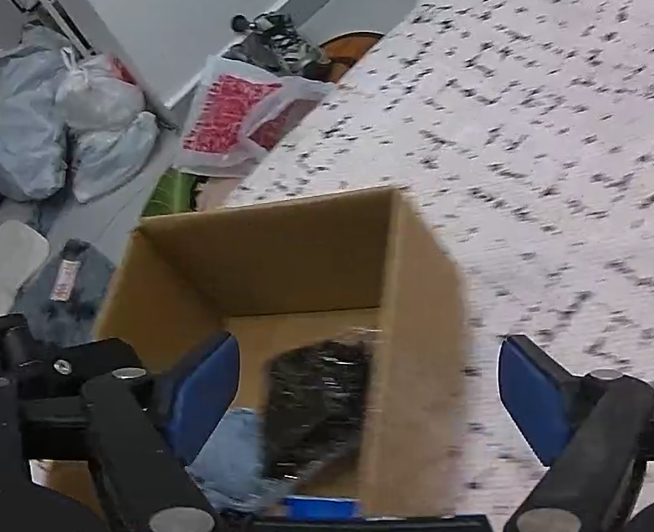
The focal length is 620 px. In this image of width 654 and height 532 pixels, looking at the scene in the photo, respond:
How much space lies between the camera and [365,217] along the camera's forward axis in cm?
27.2

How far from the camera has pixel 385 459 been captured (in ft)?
0.653

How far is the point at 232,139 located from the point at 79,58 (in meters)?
0.477

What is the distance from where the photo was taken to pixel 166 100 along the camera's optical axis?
1.332m

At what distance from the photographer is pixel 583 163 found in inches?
12.83

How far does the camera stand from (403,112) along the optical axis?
41.0 cm

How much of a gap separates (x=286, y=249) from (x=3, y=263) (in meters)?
1.332

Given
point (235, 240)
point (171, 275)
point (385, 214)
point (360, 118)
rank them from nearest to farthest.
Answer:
point (385, 214) → point (235, 240) → point (171, 275) → point (360, 118)

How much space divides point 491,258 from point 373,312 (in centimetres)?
6.9

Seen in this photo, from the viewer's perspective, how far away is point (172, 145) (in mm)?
1345

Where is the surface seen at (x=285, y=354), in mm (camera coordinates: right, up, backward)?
(-21, -45, -316)

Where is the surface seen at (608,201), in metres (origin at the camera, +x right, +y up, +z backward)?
(0.148, 0.032, -0.304)

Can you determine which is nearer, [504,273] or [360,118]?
[504,273]

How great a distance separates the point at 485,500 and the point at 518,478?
18 millimetres

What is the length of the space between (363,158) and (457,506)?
231 mm

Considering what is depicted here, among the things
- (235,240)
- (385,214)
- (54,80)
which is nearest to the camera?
(385,214)

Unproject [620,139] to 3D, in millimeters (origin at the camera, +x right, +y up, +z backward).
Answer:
(165, 69, -319)

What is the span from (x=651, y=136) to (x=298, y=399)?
23.5 centimetres

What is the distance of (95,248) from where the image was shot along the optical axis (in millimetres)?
1267

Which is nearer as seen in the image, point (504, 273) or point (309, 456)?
point (309, 456)

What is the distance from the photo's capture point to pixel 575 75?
365 millimetres

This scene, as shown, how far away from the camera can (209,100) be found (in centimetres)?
118.5

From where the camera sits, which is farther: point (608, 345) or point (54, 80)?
point (54, 80)
